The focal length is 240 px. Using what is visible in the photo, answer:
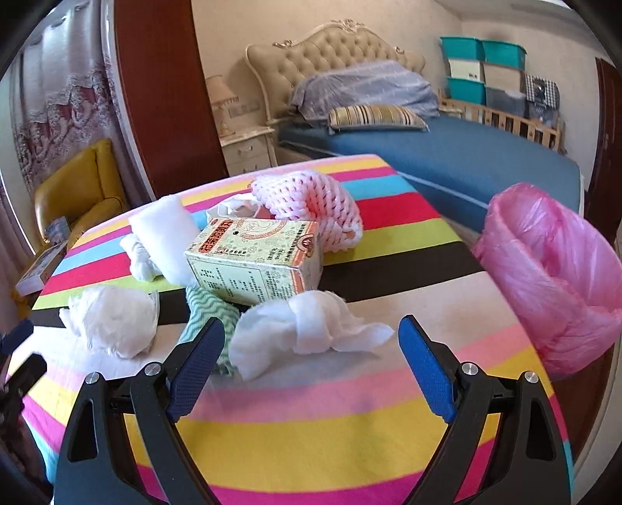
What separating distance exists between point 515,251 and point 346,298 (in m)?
0.161

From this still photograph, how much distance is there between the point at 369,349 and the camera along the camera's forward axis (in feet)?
0.484

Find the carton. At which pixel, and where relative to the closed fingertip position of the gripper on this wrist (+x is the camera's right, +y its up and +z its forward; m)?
[256,264], offset (-0.038, 0.032, 0.024)

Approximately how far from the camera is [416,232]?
0.776ft

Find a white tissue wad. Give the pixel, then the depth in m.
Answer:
(306, 333), 0.127 m

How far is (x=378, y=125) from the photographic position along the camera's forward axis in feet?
3.693

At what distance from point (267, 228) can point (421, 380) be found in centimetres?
14.5

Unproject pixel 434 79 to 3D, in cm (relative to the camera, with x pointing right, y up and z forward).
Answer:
(160.5, 236.4, 220.8)

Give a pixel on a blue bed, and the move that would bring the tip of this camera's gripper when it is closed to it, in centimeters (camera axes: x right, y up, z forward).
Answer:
(446, 155), offset (53.0, 44.5, 65.8)

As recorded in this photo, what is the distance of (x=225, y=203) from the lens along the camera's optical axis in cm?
27.1

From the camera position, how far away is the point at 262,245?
0.165 metres

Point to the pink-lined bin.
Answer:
(551, 280)

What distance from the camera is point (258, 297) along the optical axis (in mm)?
177

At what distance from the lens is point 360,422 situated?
11.3 cm

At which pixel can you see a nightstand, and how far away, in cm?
(248,152), 152.1 cm

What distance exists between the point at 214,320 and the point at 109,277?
29.5cm

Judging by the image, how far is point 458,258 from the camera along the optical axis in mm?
199

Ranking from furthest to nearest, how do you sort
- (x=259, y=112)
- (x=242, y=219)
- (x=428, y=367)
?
(x=259, y=112) > (x=242, y=219) > (x=428, y=367)

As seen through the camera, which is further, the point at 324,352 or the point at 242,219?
the point at 242,219

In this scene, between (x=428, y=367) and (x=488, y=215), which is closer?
(x=428, y=367)

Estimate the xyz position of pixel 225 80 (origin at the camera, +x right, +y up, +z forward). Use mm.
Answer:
(-694, 1394, 1415)

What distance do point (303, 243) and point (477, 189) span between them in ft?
2.325
